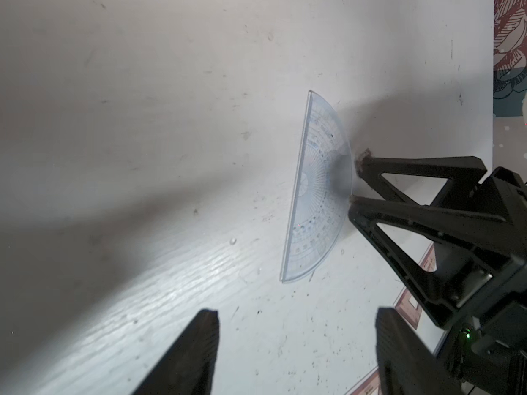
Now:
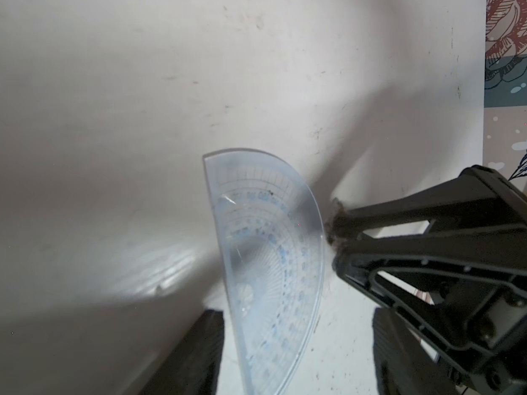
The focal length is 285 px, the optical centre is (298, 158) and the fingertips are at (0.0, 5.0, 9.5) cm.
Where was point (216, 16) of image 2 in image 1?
[239, 31]
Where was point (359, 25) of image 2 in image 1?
[354, 37]
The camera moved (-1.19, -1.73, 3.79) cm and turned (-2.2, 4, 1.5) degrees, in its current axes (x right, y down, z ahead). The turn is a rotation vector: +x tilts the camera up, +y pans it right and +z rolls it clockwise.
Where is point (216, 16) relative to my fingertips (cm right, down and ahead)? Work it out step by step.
Match in image 1: (239, 31)
Lens distortion: small
Corrected for the turn = (239, 31) rotated by (2.2, -4, -1.5) degrees = (213, 17)
Shift in x = 213 - 216 = -3 px, too small to triangulate
Depth ≈ 9.0 cm
Right of the camera ≈ -2.6 cm
Down from the camera ≈ -4.2 cm
Offset = (right, down, depth) - fingertips = (-2.6, -4.2, 9.0) - (0.0, 5.0, 9.5) = (-2.6, -9.2, -0.5) cm
Would closing now pinch that exact spot? no
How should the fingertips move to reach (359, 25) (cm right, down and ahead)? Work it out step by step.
Match in image 1: (354, 37)
Lens distortion: small
Corrected for the turn = (354, 37) rotated by (2.2, -4, -1.5) degrees = (331, 24)
Shift in x = 331 - 359 = -28 px
Pixels from centre = 331 - 298 = 33 px
Depth = (focal length * move right - pixels from centre * move ahead) / shift = (285 * (-1.19) - 33 * 3.79) / (-28) = (-339.15 - 125.07) / (-28) = -464.22 / (-28) = 16.6 cm
Right of the camera ≈ 3.6 cm
Down from the camera ≈ -7.3 cm
Offset = (right, down, depth) - fingertips = (3.6, -7.3, 16.6) - (0.0, 5.0, 9.5) = (3.6, -12.3, 7.1) cm
Would closing now pinch that exact spot? no
